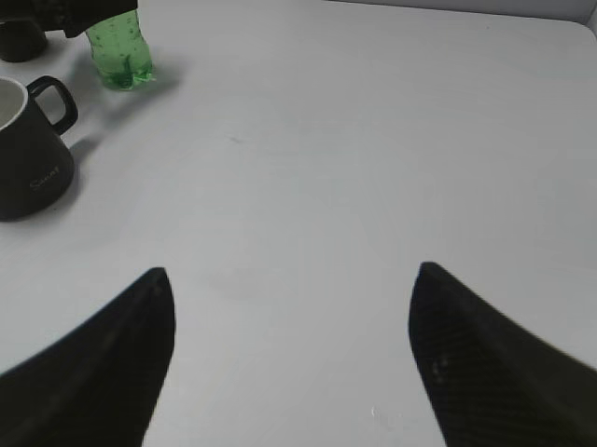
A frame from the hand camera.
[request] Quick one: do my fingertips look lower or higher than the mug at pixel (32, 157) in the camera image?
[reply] lower
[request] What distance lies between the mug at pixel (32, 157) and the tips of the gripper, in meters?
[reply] 0.331
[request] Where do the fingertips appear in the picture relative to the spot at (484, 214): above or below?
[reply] below
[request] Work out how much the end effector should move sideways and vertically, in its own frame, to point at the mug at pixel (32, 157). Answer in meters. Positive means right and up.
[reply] (-0.205, -0.043)
